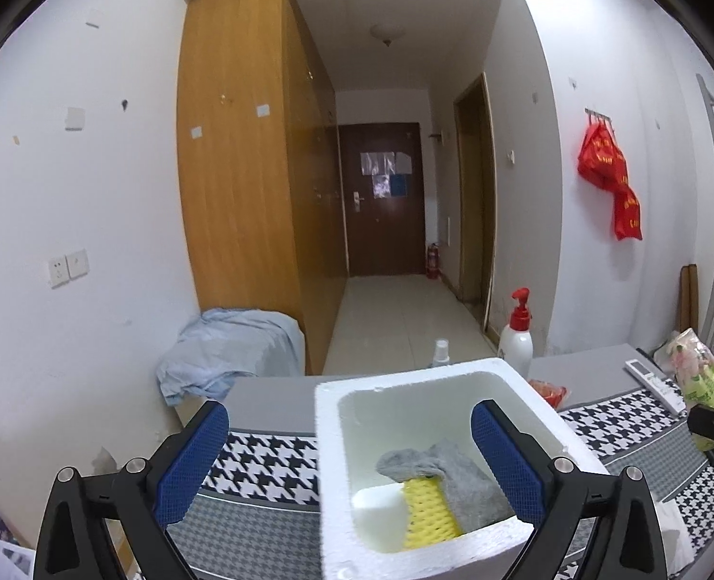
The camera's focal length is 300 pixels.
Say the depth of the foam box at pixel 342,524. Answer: 0.114 m
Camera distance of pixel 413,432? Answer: 0.247 m
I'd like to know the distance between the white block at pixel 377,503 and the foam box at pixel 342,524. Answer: 0.179 m
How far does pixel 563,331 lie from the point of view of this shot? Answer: 1.281 m
